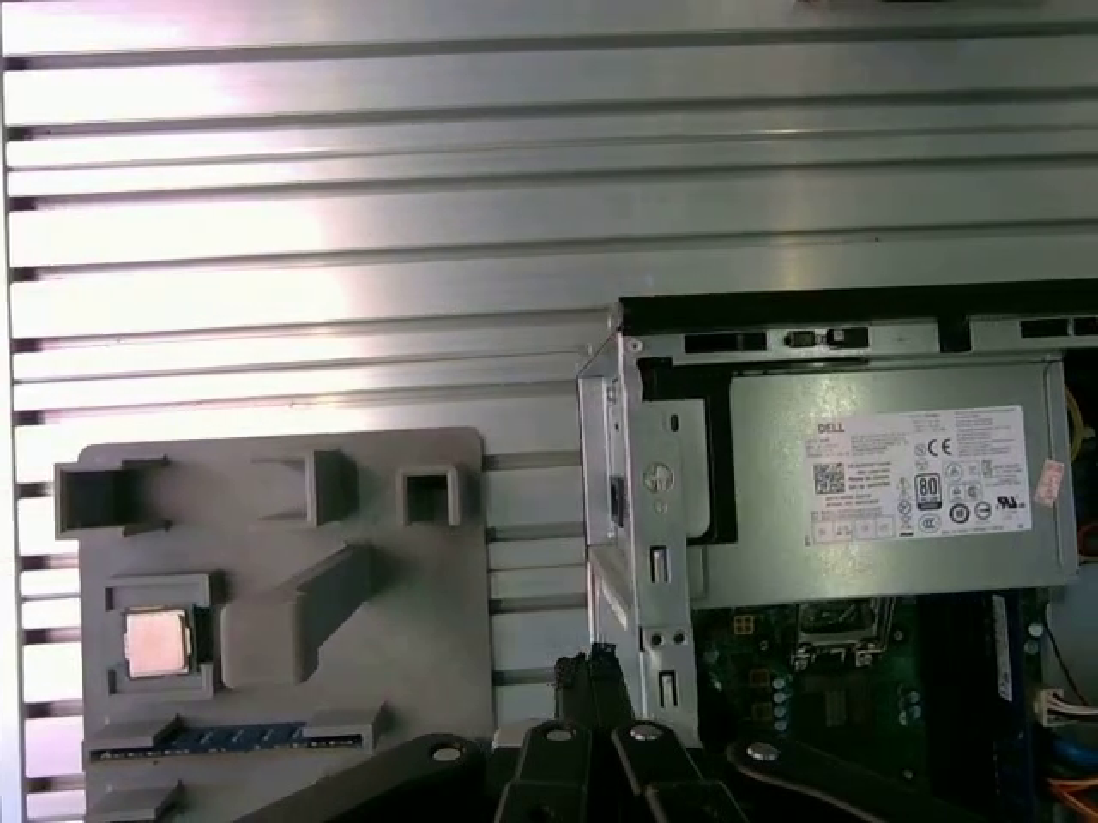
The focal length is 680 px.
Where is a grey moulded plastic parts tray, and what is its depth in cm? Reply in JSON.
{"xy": [283, 590], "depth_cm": 24.9}
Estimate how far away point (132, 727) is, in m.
0.349
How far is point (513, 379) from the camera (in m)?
0.382
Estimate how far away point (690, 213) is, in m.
0.390
